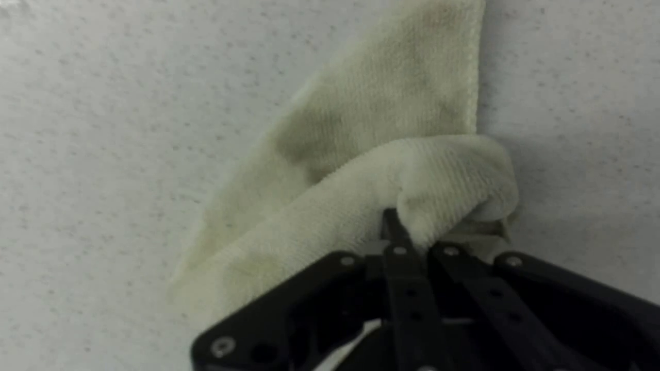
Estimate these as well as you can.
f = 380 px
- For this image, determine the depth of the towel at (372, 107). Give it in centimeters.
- 17.1 centimeters
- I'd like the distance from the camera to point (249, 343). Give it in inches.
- 3.4 inches
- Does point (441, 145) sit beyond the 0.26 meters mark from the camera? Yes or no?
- no
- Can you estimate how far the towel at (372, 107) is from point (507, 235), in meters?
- 0.093 meters
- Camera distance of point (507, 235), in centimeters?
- 18.8 centimeters
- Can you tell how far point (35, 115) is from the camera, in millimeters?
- 166 millimeters
